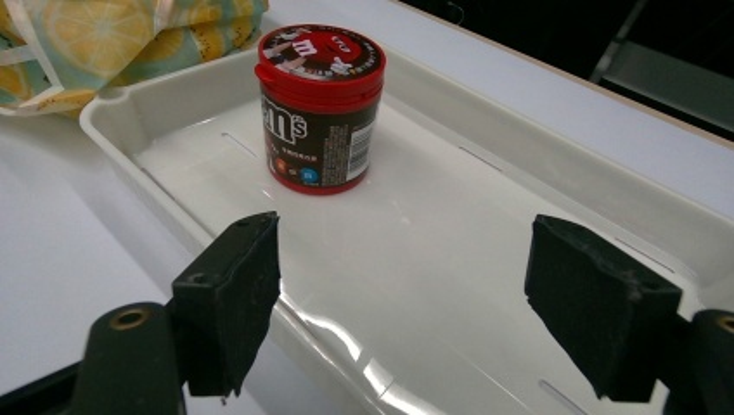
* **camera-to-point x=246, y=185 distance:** 22.5 centimetres
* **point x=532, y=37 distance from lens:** 142.4 centimetres
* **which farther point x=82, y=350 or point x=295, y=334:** point x=82, y=350
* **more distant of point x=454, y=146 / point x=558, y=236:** point x=454, y=146
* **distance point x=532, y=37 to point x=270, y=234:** 162.3 centimetres
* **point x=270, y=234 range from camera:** 9.0 centimetres
